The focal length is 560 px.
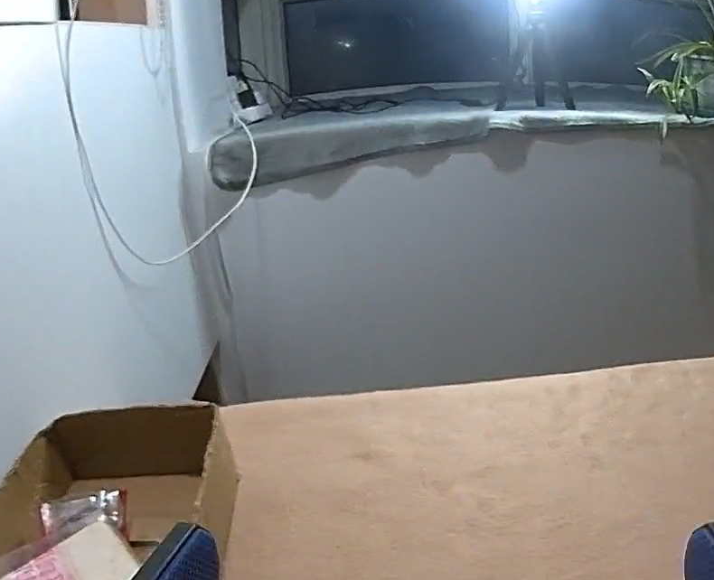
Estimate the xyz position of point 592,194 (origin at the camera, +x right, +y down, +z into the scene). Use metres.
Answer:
(0.370, -0.162, 0.827)

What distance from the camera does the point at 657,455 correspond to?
358mm

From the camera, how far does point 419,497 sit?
14.30 inches

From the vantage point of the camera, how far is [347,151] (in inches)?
32.15

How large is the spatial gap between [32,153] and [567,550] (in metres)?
0.531

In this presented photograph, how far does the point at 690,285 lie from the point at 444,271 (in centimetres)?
46.1

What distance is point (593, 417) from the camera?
0.413 m

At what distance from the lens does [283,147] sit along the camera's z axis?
2.670 ft

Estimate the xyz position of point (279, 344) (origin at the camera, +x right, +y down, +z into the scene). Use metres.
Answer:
(-0.133, 0.091, 0.941)

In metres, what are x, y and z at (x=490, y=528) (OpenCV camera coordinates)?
(0.083, 0.153, 0.327)

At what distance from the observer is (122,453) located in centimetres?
40.7

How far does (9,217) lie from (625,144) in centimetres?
83.1

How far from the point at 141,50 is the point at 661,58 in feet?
2.530

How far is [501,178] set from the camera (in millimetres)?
825

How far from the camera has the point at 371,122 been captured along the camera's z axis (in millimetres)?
808

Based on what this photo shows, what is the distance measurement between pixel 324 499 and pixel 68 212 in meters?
0.369

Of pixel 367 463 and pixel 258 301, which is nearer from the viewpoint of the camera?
pixel 367 463

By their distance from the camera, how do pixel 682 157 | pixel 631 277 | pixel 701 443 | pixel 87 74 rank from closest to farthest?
pixel 701 443, pixel 87 74, pixel 682 157, pixel 631 277

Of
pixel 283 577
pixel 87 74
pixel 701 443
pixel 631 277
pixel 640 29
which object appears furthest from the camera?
pixel 640 29

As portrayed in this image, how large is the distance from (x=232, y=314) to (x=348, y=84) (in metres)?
0.891

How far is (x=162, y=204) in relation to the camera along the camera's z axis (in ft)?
2.412

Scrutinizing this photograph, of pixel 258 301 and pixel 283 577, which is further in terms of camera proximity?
pixel 258 301

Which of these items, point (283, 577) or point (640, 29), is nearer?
point (283, 577)
